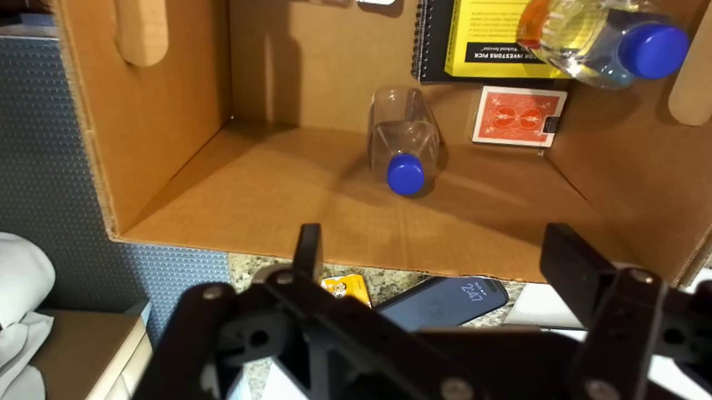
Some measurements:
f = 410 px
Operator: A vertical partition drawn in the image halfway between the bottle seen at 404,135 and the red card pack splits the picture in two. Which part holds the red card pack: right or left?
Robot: right
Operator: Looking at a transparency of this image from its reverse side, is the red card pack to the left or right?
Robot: left
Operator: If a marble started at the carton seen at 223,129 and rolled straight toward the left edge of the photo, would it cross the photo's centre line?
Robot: no
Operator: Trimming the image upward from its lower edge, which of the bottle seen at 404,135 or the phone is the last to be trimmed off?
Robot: the bottle
